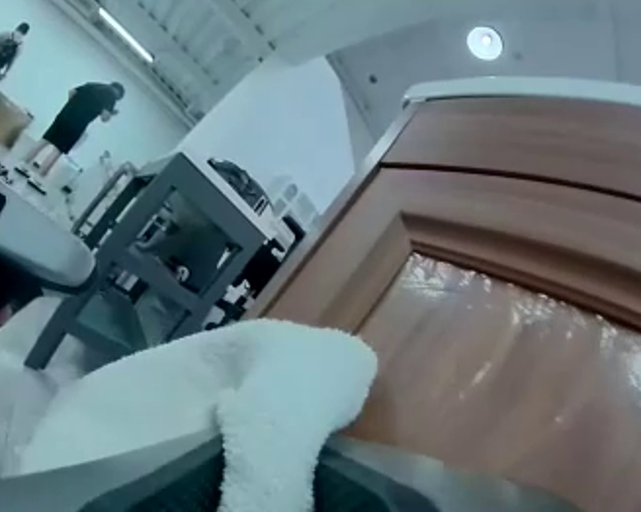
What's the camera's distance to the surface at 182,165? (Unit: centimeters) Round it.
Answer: Estimated at 77 centimeters.
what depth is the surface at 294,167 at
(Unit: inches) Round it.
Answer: About 162 inches.
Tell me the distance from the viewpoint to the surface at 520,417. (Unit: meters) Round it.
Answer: I'd say 0.08 meters.
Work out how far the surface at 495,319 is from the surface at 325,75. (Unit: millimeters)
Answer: My estimate is 4817 millimeters.
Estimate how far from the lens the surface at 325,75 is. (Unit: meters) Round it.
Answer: Roughly 4.10 meters from the viewpoint.
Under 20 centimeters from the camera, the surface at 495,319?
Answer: yes
